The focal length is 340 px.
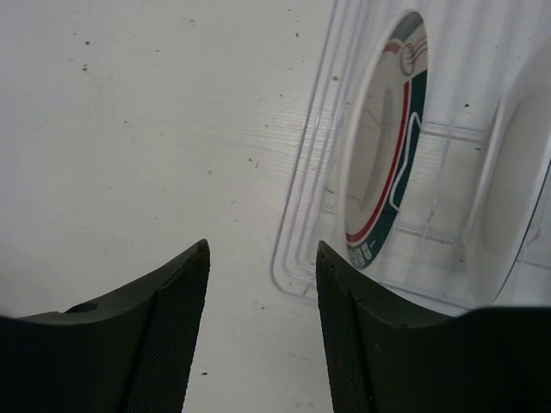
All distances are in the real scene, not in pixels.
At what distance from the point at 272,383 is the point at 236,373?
4.7 centimetres

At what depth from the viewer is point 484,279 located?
0.701 feet

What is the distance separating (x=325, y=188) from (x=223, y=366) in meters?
0.252

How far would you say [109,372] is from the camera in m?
0.062

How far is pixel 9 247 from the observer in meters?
0.510

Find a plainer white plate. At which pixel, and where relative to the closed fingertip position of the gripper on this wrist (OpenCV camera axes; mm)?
(509, 188), offset (133, -29, 32)

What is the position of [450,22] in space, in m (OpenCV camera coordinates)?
(0.186, -0.201, 0.355)

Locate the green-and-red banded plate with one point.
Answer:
[383,147]

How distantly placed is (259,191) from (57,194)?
310mm

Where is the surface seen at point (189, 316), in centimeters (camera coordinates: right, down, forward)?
(-3.0, 3.6, 11.7)

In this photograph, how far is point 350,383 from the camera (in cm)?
7.9

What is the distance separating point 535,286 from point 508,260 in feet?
0.693

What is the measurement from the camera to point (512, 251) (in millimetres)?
173

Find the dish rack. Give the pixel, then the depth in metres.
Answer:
(297, 225), 0.395 metres

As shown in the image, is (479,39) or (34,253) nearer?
(479,39)

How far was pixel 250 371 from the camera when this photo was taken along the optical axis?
0.407m

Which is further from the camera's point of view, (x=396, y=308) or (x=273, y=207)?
(x=273, y=207)

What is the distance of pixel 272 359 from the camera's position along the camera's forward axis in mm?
400

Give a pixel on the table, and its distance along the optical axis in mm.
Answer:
(129, 130), 457 mm

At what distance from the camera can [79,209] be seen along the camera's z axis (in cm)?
47.6
